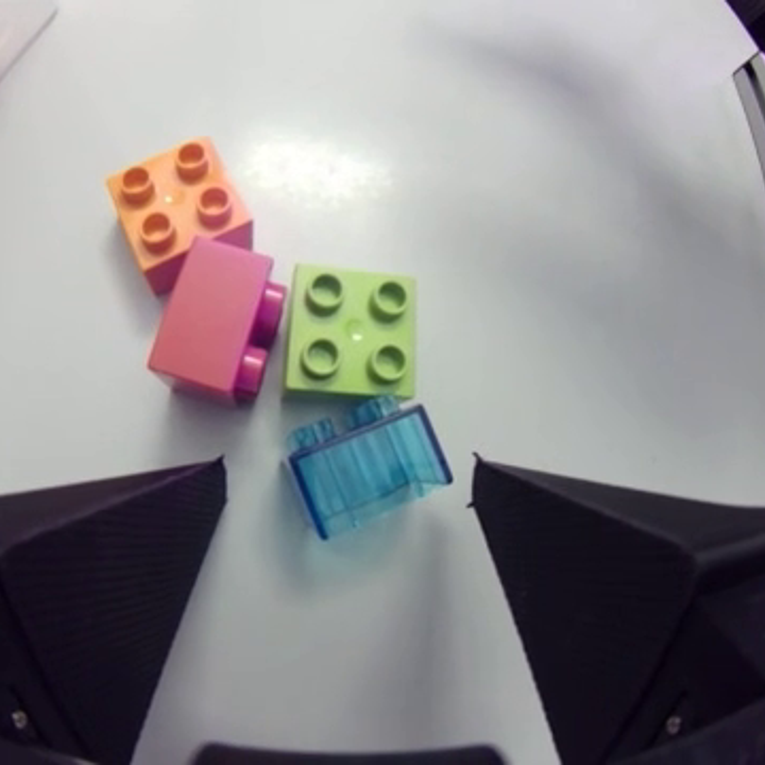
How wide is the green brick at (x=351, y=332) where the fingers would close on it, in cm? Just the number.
3

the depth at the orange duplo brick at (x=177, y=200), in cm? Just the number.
12

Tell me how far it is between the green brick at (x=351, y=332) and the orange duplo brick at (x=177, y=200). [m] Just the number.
0.06

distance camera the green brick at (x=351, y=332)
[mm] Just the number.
122

